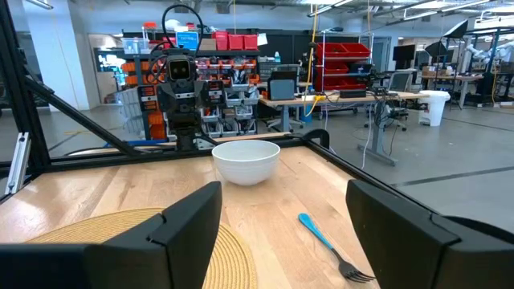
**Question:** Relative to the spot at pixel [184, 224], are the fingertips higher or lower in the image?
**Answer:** In the image, the fingertips appear higher than the spot at pixel [184, 224].

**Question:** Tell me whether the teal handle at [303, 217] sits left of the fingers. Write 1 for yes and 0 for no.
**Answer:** 0

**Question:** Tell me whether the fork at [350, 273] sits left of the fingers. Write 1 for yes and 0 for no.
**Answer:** 0

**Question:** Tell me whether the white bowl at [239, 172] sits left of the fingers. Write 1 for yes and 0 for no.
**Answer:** 1

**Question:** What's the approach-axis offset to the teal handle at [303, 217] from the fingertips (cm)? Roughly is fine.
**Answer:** The teal handle at [303, 217] is 27 cm ahead.

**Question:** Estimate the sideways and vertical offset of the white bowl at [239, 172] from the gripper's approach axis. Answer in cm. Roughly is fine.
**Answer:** The sideways and vertical offset from the gripper's axis to the white bowl at [239, 172] is 5 cm to the left and 18 cm down.

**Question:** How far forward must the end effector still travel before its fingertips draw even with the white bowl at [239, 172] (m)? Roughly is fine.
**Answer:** Something like 0.37 m.

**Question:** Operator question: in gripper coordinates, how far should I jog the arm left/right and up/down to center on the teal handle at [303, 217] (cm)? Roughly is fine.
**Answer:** Go 6 cm to the right and 21 cm down.

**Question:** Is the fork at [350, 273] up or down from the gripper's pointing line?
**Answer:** For pointing at the fork at [350, 273], the required vertical shift in gripper coordinates is down.

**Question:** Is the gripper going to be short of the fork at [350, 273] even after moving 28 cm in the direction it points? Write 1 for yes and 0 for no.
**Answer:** 0

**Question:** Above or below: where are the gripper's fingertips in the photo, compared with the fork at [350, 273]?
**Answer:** In the photo, the gripper's fingertips are above the fork at [350, 273].

